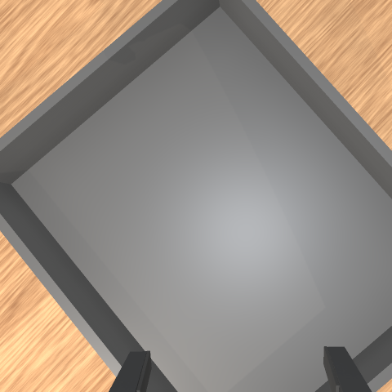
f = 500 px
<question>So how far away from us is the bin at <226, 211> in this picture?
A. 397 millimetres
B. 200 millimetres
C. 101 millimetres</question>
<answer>A</answer>
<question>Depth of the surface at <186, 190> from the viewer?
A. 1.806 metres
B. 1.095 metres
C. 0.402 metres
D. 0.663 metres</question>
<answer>C</answer>
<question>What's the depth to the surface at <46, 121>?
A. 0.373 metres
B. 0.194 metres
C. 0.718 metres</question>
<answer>A</answer>
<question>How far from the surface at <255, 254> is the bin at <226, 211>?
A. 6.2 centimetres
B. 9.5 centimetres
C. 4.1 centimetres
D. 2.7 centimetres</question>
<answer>C</answer>
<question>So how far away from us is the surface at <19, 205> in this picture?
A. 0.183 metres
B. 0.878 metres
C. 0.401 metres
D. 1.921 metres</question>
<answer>C</answer>
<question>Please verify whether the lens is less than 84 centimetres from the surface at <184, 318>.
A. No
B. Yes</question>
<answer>B</answer>
